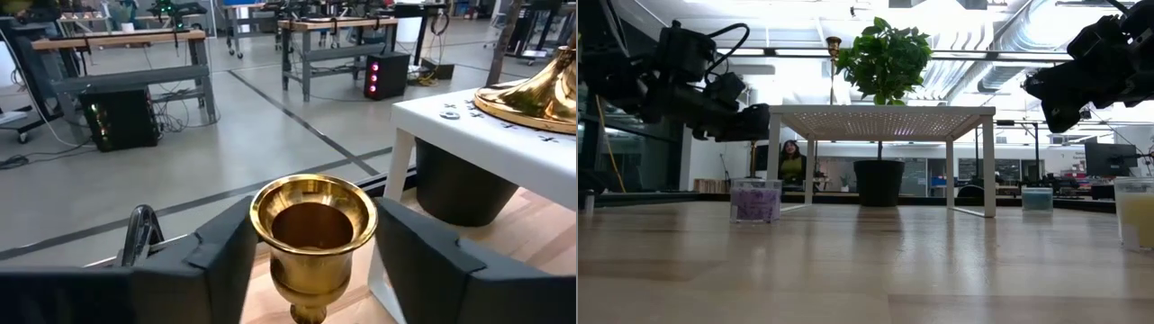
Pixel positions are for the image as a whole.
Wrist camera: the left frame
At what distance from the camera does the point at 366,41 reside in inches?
145.49

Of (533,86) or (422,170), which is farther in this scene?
(422,170)

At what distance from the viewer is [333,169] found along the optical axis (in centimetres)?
225.5

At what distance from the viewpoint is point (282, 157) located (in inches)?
95.83

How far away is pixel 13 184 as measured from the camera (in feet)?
6.740

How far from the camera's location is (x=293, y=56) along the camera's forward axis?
3.851m

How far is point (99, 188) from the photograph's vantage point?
2.000 m

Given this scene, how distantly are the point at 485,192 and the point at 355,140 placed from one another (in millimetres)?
2439

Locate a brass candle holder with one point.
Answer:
(313, 224)

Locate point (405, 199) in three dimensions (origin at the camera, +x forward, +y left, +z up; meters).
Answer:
(0.349, -0.138, -0.041)

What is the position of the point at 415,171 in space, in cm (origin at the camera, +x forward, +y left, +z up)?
(35.5, -15.3, -0.8)

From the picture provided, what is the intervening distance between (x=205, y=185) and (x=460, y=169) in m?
1.958

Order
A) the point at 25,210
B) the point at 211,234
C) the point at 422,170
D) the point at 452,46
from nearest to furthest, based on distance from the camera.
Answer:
the point at 211,234, the point at 422,170, the point at 25,210, the point at 452,46

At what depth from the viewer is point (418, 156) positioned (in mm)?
322

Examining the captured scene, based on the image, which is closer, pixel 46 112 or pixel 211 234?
pixel 211 234

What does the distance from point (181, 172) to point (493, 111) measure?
226.0cm

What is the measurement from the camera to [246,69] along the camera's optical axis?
4.982 m

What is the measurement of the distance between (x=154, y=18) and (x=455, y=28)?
4.777 m
